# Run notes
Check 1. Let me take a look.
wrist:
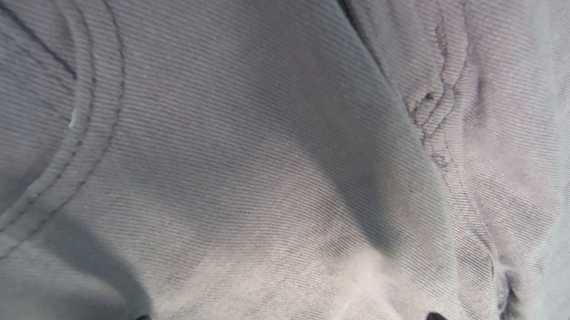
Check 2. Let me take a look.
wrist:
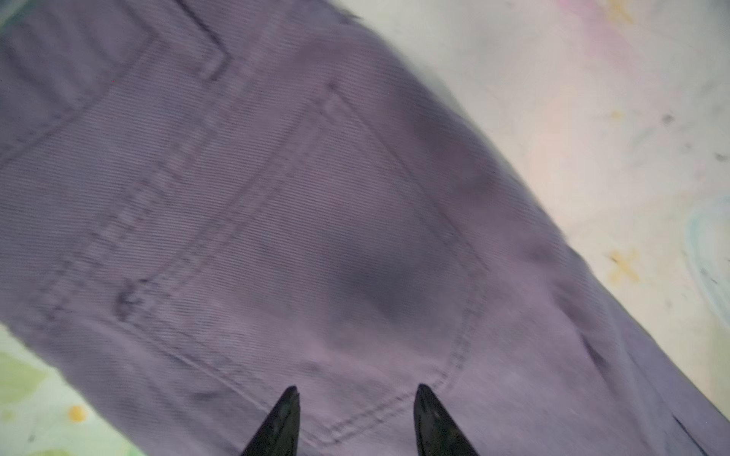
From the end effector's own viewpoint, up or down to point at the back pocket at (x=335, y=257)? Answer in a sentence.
Aiming the end effector at the back pocket at (x=335, y=257) requires, in the camera image, a move up.

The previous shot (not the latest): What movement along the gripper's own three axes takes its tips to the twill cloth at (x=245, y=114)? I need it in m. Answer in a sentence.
Using the gripper's own axes, the move from the fingertips to the twill cloth at (x=245, y=114) is 0.015 m left, 0.059 m up and 0.026 m forward.

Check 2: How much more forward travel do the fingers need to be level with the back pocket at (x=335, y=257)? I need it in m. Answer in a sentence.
The approach-axis offset between the TCP and the back pocket at (x=335, y=257) is 0.050 m.

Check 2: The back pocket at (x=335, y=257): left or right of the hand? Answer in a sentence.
To center on the back pocket at (x=335, y=257), the arm must translate left.

